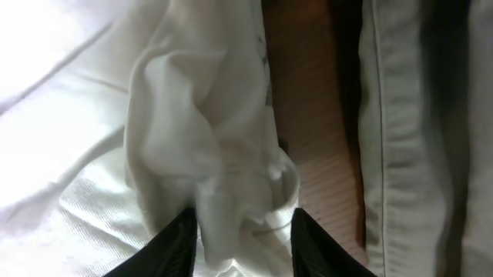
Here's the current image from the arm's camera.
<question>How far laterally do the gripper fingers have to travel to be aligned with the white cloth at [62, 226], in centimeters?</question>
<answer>left by 9 centimeters</answer>
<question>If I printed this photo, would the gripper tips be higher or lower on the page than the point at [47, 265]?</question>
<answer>higher</answer>
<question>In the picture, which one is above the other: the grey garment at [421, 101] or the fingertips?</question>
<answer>the grey garment at [421, 101]</answer>
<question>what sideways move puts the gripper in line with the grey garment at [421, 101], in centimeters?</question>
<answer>right by 6 centimeters</answer>
